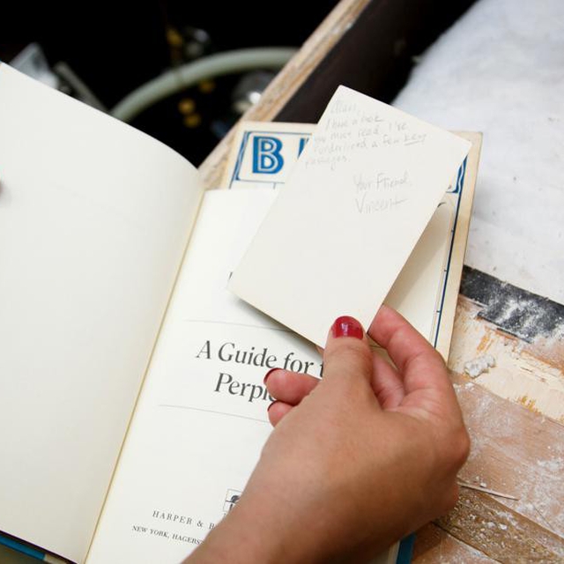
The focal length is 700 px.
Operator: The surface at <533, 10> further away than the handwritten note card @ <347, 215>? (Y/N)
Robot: Y.
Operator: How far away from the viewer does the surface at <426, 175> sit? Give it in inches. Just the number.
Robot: 12.1
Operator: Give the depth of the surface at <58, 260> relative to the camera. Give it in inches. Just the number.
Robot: 12.5
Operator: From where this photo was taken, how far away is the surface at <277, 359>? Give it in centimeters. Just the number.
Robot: 31.5
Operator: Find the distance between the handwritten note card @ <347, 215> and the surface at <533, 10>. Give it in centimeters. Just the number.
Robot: 22.5
